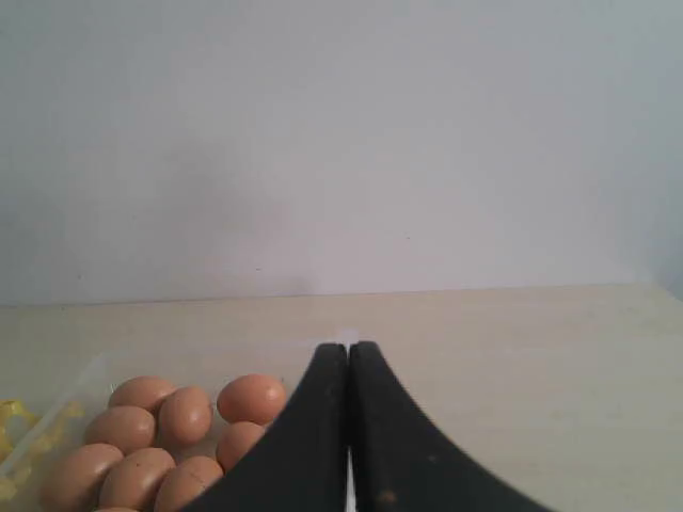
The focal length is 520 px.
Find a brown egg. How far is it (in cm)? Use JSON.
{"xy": [72, 484], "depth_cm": 36.8}
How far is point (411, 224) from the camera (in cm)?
68.6
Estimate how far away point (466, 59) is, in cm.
60.5
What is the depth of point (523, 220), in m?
0.68
